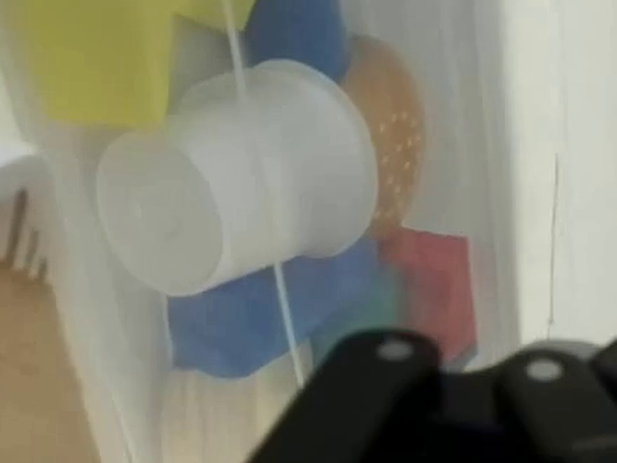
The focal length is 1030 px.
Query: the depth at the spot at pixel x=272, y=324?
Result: 11 in
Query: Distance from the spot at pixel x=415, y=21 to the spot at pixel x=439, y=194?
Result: 3 in
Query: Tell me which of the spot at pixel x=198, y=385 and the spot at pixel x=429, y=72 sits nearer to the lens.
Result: The spot at pixel x=198, y=385
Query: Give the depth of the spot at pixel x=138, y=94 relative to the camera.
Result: 9 in
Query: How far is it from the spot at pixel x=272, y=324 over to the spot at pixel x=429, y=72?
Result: 6 in
